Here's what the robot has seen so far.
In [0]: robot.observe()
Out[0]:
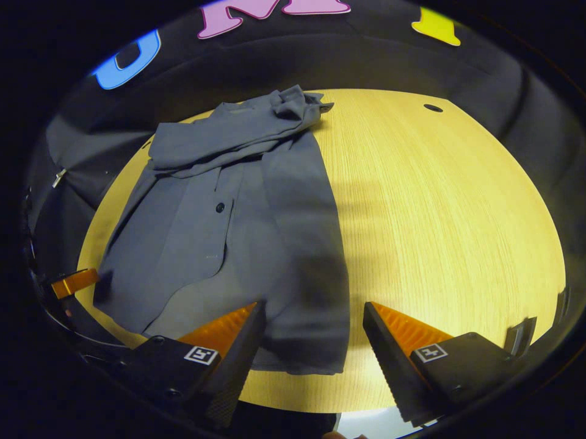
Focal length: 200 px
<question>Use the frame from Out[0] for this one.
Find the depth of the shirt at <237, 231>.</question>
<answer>8.5 in.</answer>
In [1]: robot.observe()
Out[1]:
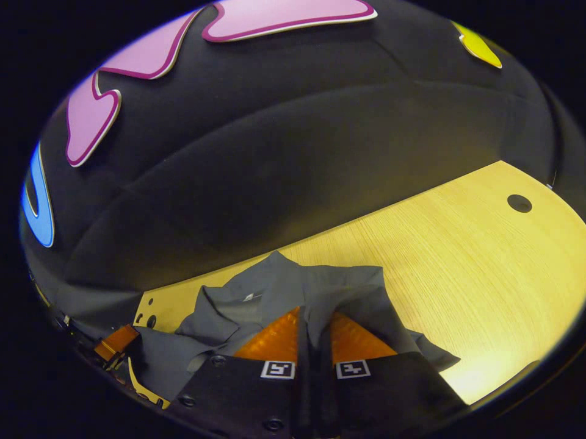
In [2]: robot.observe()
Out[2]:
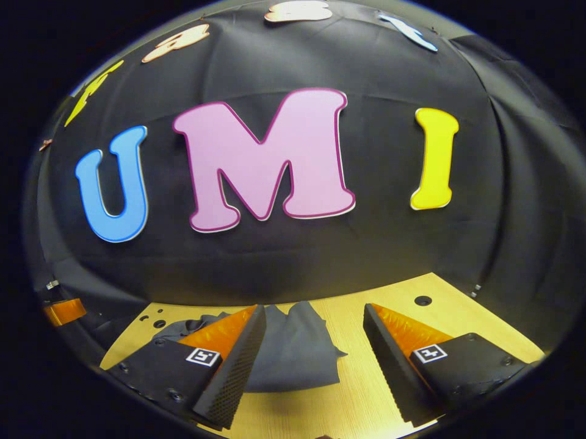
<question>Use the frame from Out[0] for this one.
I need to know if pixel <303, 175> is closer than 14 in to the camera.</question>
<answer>Yes.</answer>
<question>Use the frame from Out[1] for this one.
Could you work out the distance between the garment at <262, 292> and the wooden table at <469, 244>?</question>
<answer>Approximately 12.4 in.</answer>
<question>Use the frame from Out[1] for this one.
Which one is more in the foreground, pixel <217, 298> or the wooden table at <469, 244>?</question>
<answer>Going with the wooden table at <469, 244>.</answer>
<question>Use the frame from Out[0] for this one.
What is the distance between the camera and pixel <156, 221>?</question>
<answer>It's about 10.2 in away.</answer>
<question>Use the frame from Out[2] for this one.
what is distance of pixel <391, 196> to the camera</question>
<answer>Maybe 16.7 in.</answer>
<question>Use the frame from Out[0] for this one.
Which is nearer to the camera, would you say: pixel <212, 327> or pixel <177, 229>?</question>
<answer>Pixel <212, 327> sits closer.</answer>
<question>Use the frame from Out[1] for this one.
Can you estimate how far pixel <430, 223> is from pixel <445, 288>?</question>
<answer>That's roughly 5.1 in.</answer>
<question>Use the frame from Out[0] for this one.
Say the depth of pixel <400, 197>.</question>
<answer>About 8.2 in from the camera.</answer>
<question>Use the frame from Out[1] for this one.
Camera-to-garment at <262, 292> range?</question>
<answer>It's roughly 10.7 in from the lens.</answer>
